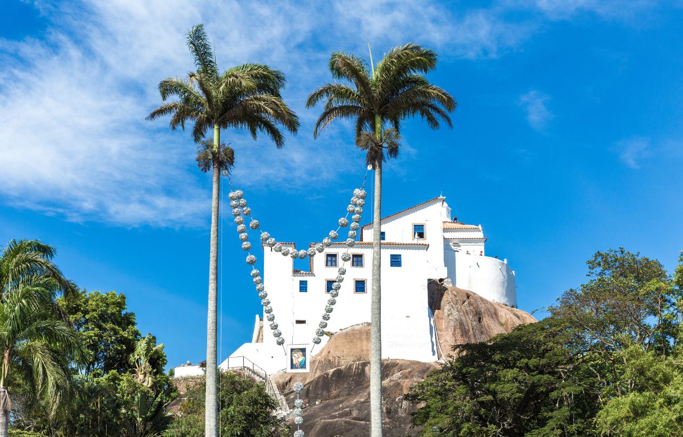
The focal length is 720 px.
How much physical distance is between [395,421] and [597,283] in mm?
14764

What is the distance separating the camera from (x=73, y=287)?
88.2ft

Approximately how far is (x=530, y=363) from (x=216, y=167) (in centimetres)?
1548

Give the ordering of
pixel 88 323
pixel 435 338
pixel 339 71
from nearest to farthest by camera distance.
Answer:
1. pixel 339 71
2. pixel 88 323
3. pixel 435 338

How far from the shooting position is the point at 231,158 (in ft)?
83.8

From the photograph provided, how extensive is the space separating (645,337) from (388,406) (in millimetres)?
18184

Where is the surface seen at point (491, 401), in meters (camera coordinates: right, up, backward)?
(6.32, -7.74, -30.59)

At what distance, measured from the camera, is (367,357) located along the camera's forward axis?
183 ft

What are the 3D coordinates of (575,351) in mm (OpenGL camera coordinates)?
(10008, -5694, -31000)

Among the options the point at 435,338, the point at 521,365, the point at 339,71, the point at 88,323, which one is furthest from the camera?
the point at 435,338

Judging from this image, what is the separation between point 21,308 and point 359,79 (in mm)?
13309

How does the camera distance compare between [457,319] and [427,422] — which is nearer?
[427,422]

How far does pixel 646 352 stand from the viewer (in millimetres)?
27953

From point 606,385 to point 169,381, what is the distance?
73.1 feet

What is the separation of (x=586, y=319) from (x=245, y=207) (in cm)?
1557

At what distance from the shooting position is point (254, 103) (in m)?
25.5

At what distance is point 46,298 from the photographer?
2367cm

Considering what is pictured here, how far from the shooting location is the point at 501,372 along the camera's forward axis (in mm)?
30281

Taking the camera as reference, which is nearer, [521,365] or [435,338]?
[521,365]

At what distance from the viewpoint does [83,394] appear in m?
27.2

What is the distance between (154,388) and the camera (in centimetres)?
3825

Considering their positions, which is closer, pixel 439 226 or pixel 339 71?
pixel 339 71

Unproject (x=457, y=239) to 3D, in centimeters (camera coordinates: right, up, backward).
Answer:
(1230, -218, -7681)
